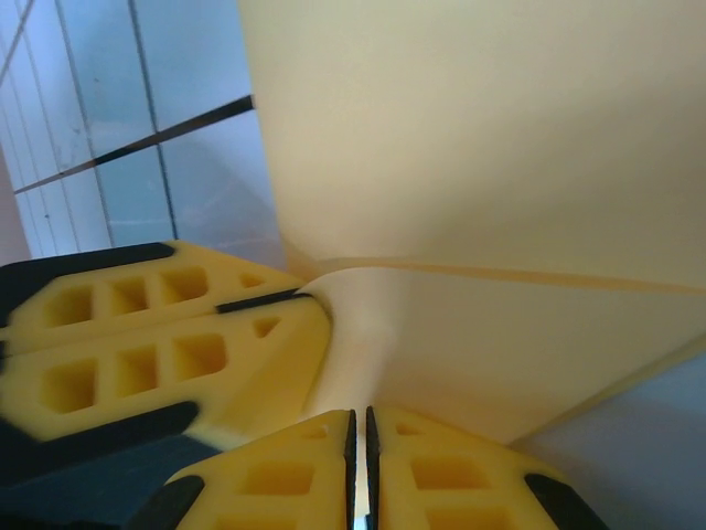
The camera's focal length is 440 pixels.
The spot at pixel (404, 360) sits 9 centimetres from the camera.
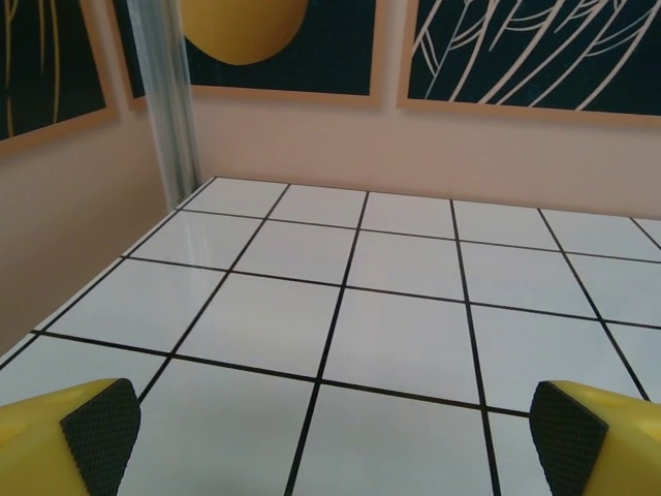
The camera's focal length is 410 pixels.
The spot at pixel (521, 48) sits 40 centimetres from the camera.
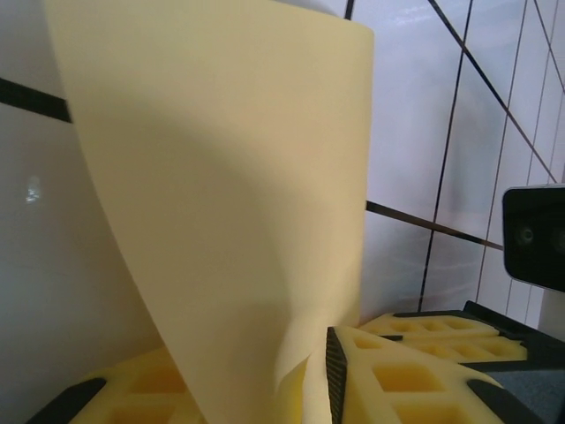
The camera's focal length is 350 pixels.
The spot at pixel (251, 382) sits 9 centimetres from the camera.
